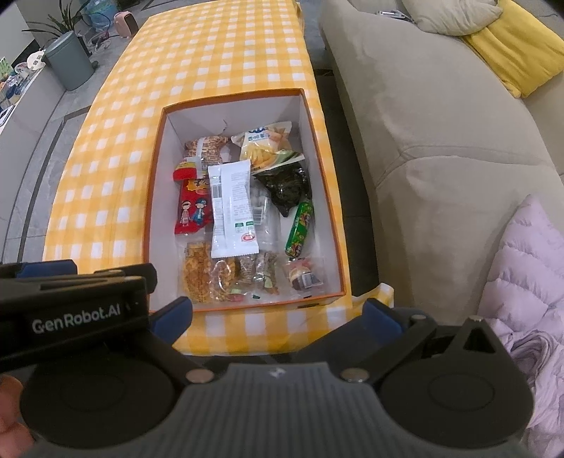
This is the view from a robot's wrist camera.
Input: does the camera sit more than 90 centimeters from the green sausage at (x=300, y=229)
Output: No
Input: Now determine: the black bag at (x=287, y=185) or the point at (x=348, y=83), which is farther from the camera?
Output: The point at (x=348, y=83)
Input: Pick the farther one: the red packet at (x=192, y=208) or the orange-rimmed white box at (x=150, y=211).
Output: The red packet
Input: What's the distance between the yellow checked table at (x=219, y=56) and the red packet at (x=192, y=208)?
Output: 45.6 centimeters
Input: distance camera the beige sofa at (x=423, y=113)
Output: 50.2 centimeters
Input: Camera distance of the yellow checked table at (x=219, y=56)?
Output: 55.3 centimeters
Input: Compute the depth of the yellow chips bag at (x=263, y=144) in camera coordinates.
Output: 36.8 centimeters
